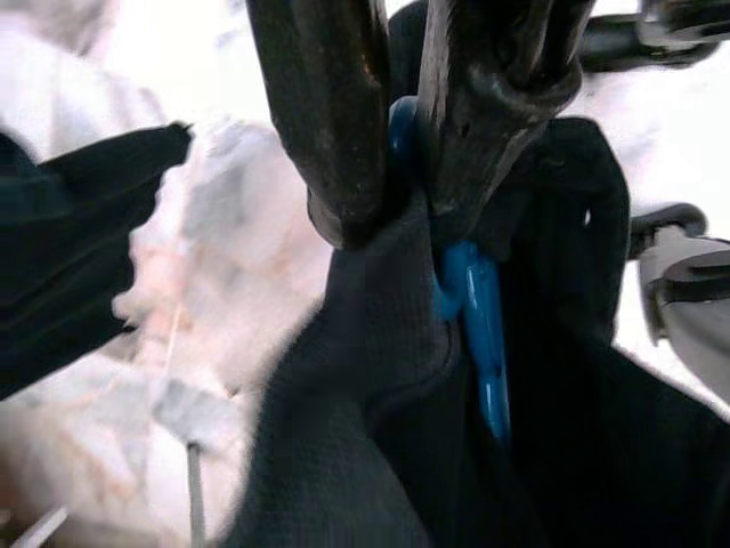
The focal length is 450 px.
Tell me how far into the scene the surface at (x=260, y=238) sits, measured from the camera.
32.2 in
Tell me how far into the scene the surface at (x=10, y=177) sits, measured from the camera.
12.0 in
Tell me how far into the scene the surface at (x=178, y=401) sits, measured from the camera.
37.9 in
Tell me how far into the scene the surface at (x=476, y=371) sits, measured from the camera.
4.9 in
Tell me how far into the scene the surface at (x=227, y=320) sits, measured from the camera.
34.8 in
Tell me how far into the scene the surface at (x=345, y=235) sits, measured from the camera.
3.1 in
